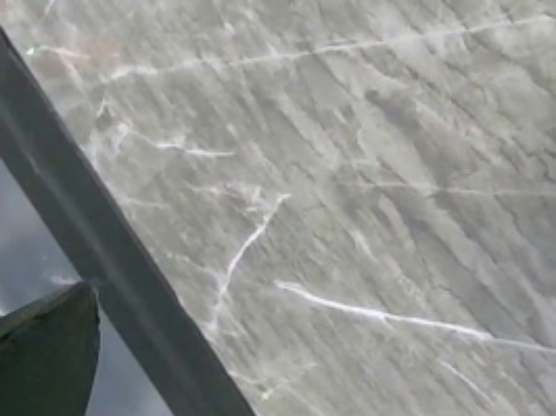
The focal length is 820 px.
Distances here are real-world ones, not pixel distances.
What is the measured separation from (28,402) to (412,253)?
10.8 cm

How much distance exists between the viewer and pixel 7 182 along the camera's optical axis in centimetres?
50.7

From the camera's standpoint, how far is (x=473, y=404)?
0.712 ft

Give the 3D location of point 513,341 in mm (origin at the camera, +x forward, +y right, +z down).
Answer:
(189, 55, 31)

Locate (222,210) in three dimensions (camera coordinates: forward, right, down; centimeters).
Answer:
(28.5, -1.8, 0.1)

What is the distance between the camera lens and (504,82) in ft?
0.492

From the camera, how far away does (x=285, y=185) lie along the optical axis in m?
0.239

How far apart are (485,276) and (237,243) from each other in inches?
4.81

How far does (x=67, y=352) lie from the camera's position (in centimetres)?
13.9

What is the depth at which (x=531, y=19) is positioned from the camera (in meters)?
0.138

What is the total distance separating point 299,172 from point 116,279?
0.220 m

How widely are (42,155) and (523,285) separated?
30.1 cm

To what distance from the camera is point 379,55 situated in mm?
176

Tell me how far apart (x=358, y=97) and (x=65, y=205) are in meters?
0.272

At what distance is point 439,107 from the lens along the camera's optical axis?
16.8 cm

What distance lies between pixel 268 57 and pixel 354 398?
12.4cm

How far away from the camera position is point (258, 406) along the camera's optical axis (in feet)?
1.194

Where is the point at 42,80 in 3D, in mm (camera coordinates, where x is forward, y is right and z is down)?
(374, -103, -56)
